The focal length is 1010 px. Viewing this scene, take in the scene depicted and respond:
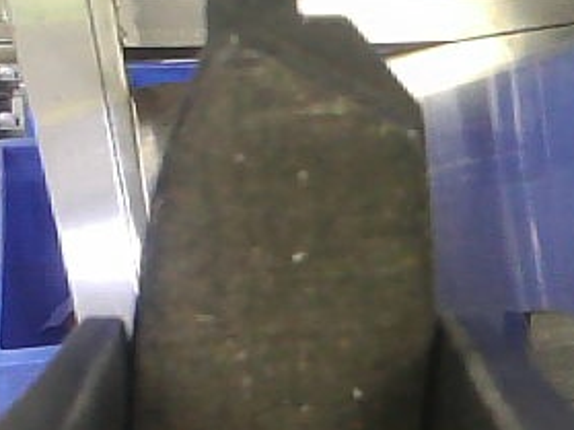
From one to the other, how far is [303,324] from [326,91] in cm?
2.4

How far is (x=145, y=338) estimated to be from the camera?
110 mm

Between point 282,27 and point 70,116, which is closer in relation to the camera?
point 282,27

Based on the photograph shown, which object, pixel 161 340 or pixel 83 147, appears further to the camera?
pixel 83 147

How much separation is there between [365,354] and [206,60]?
0.115 feet

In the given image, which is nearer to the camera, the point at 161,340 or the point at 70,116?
the point at 161,340

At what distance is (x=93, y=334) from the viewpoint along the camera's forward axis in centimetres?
11.0

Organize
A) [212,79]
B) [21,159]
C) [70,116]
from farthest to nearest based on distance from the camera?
[21,159] > [70,116] > [212,79]

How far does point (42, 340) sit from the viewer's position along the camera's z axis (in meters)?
0.959

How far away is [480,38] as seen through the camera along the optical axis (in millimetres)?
696

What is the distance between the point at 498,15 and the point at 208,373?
0.628m

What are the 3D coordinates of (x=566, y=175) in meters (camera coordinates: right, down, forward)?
(0.156, -0.022, 0.563)

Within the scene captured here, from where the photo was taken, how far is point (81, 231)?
2.293 ft

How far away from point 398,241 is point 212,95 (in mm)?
25

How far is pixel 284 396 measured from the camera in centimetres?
10.7

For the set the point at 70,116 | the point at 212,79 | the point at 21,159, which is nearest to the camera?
the point at 212,79

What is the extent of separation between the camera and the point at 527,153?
0.582 m

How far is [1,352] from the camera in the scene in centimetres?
85.8

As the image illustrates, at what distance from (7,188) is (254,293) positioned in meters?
1.008

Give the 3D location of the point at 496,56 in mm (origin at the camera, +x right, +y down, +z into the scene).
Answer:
(142, -107, 676)

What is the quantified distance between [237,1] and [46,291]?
37.58 inches

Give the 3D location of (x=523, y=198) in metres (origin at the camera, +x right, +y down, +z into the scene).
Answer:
(0.128, -0.009, 0.549)

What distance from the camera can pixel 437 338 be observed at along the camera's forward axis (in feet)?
0.388
